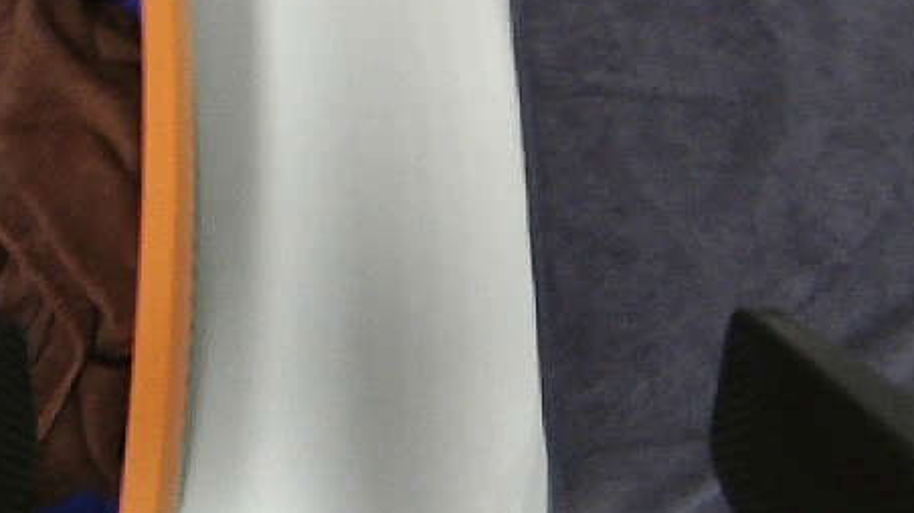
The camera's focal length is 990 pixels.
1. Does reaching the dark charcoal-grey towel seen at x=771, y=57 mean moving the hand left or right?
right
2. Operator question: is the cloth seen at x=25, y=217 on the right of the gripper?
no
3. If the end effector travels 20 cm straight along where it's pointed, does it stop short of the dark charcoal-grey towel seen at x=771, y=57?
yes
